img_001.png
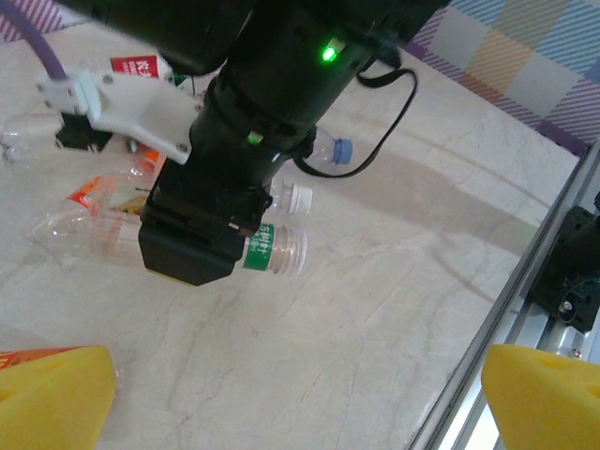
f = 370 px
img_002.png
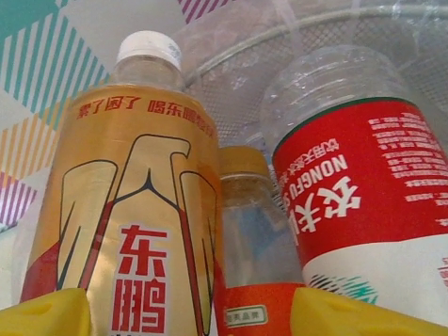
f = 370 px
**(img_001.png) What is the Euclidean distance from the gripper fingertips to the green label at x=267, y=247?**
0.212 metres

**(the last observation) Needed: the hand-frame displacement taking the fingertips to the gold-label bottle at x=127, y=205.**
left: 0.018 metres / up: 0.015 metres / forward: 0.025 metres

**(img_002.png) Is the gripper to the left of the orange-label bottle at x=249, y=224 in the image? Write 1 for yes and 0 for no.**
1

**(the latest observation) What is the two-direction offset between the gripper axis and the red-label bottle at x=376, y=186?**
right: 0.061 metres / up: 0.014 metres

